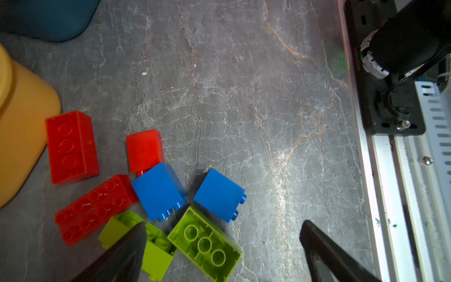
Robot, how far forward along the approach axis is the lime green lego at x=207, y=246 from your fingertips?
3.1 centimetres
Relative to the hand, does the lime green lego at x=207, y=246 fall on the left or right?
Left
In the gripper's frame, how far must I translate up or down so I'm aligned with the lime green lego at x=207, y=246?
Down: 6.3 centimetres
